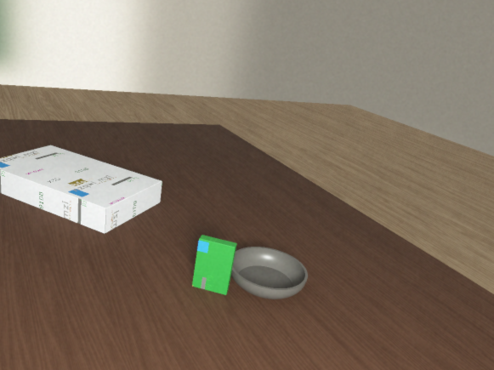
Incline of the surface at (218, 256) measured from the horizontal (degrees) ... 90°
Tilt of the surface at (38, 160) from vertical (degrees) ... 90°
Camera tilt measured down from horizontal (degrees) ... 20°
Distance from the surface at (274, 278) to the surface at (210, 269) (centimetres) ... 10.6 cm
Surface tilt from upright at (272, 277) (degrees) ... 90°
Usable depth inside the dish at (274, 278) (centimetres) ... 2.2 cm
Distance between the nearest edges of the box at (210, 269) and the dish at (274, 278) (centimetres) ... 0.6 cm
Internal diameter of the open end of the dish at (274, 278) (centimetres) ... 9.9 cm
